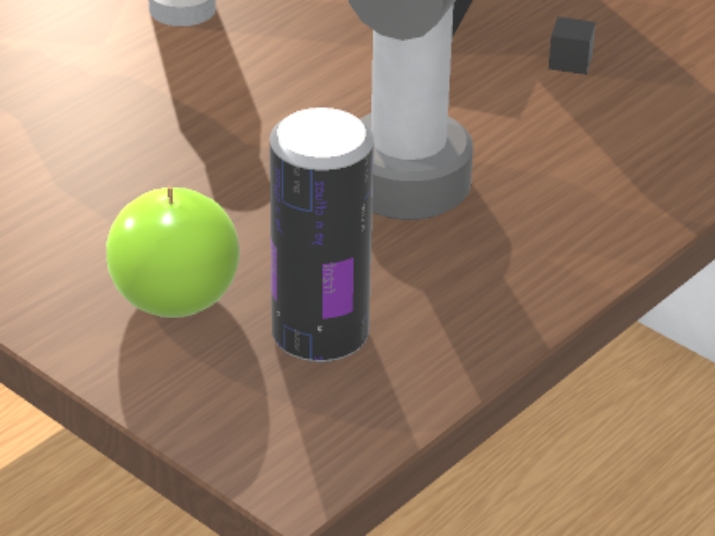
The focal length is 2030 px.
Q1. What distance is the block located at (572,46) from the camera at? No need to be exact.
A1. 132 cm

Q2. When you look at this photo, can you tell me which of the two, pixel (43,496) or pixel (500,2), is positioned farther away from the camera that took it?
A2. pixel (43,496)

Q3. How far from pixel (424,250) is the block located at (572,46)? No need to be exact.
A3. 22 cm

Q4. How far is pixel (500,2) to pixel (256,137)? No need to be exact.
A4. 24 cm

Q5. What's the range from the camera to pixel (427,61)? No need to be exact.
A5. 115 cm

